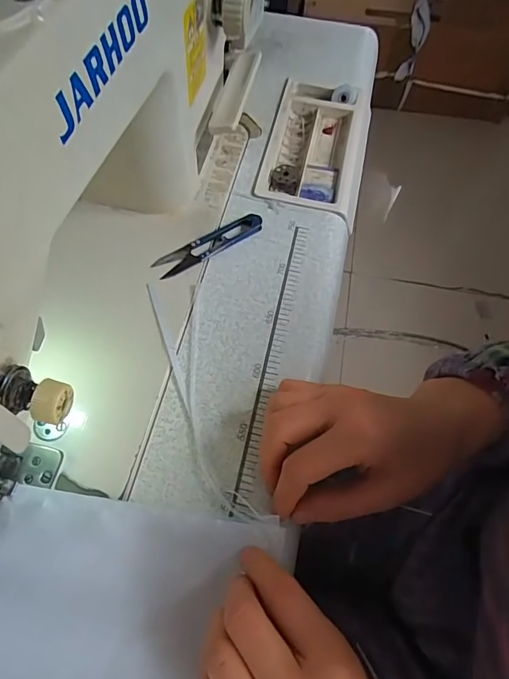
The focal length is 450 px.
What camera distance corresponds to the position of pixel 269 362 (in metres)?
0.359

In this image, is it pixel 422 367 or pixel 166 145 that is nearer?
pixel 166 145

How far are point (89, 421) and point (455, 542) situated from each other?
34.6cm

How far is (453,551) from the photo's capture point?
1.406ft

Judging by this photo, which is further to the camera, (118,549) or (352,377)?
(352,377)

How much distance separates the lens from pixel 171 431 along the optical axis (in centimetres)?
32.5

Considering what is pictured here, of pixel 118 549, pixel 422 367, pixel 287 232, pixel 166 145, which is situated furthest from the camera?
pixel 422 367

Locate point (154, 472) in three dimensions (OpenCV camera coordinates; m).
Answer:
(-0.070, 0.093, 0.309)

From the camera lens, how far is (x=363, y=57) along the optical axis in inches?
24.22

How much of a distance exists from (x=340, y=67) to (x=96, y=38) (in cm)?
50.3

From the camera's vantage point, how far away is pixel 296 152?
488mm

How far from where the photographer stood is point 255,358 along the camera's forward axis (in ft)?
1.176

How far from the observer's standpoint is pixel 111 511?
285mm

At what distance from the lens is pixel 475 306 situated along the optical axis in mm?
1348

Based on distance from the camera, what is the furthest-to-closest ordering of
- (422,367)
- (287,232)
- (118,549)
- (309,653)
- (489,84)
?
1. (489,84)
2. (422,367)
3. (287,232)
4. (118,549)
5. (309,653)

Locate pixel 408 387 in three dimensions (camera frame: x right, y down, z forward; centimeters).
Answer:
(41.4, 13.5, 128.1)

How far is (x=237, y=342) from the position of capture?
36.3 centimetres

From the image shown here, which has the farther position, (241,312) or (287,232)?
(287,232)

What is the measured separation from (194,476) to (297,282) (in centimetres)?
18.4

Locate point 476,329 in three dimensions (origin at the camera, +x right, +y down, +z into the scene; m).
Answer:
(0.632, -0.024, 1.371)

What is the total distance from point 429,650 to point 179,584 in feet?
0.859

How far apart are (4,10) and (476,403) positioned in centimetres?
33.7

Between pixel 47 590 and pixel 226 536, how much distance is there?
11.3 cm
